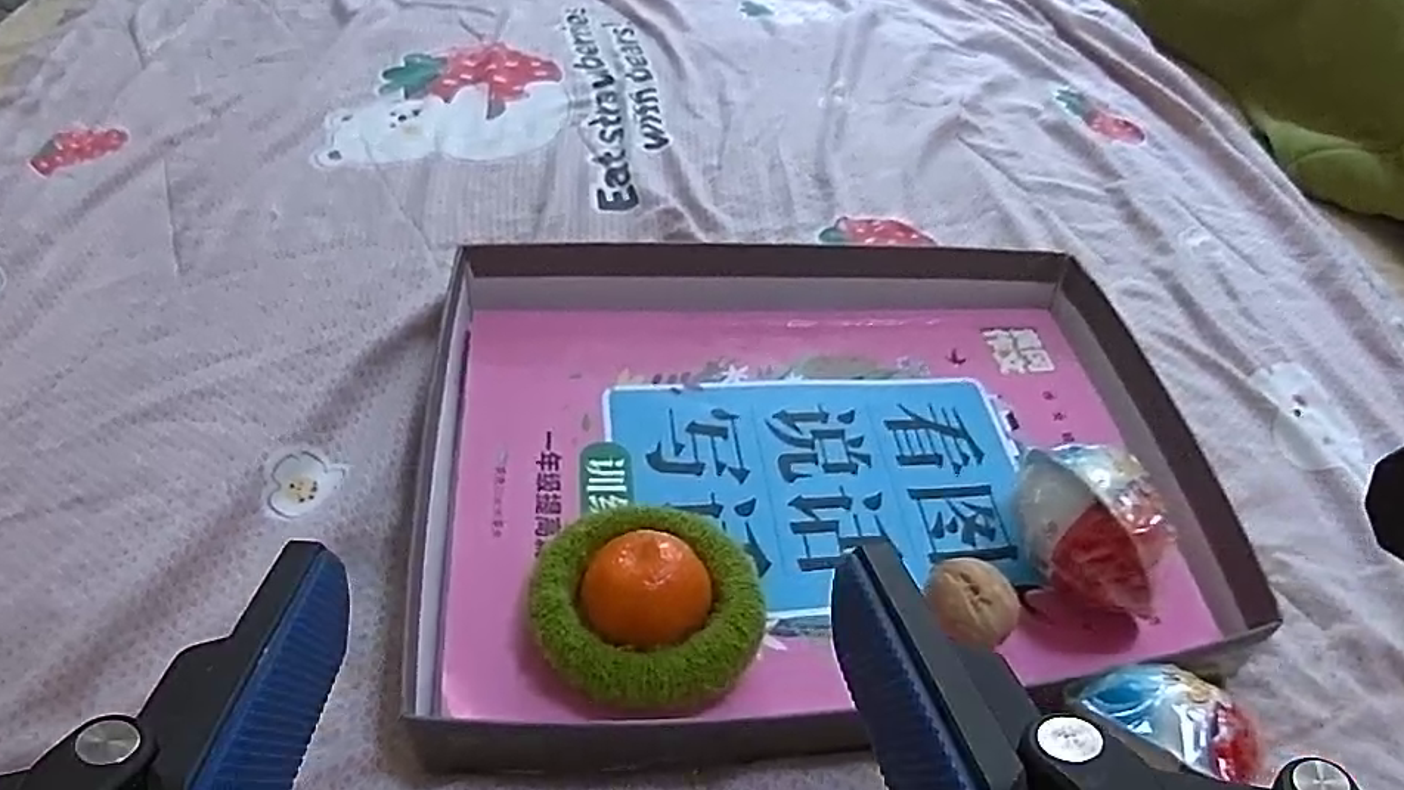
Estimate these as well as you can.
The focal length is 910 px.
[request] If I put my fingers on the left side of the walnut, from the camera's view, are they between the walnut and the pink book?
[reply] yes
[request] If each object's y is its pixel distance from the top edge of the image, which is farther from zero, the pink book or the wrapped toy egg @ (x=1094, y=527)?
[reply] the wrapped toy egg
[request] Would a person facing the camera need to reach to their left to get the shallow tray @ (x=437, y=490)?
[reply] no
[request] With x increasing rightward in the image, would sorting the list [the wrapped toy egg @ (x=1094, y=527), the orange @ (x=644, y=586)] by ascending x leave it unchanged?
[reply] no
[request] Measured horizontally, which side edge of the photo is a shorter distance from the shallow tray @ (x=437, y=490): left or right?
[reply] left
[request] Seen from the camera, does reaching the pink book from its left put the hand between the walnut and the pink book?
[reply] no
